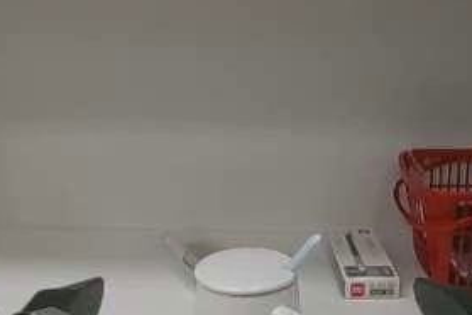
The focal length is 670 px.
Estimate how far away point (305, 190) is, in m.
0.859
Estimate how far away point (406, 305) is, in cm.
67.9
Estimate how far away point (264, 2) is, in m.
0.808
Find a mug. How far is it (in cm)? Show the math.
Location: (247, 288)
Endpoints: (195, 298), (298, 298)
Span in pixels = 298 − 195 = 103 px
Actual span ≈ 8.1 cm
Depth = focal length × actual span ÷ span in pixels = 670 × 8.1 ÷ 103 = 52.7 cm
